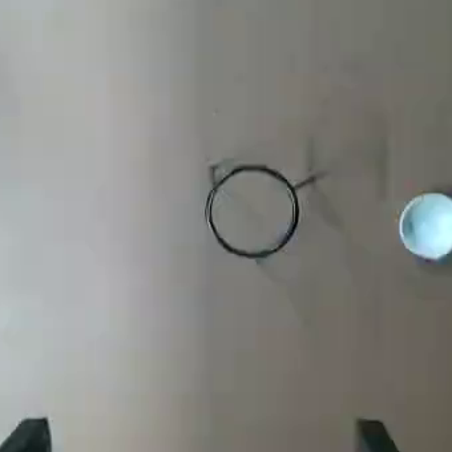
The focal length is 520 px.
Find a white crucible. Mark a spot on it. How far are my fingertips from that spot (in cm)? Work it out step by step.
Where the fingertips would meet: pixel (207, 425), depth ≈ 15.6 cm
White crucible: pixel (430, 224), depth ≈ 55.0 cm
Ahead = object depth − fingertip depth = 55.0 − 15.6 = 39.4 cm
Right of the fingertips ≈ 21.6 cm
Down from the fingertips ≈ -7.8 cm
Straight-line distance = √(ahead² + right² + down²) = √(39.4² + 21.6² + (-7.8)²) = 45.6 cm
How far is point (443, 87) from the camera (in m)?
0.539
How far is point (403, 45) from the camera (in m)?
0.536
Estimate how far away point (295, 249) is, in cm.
57.7
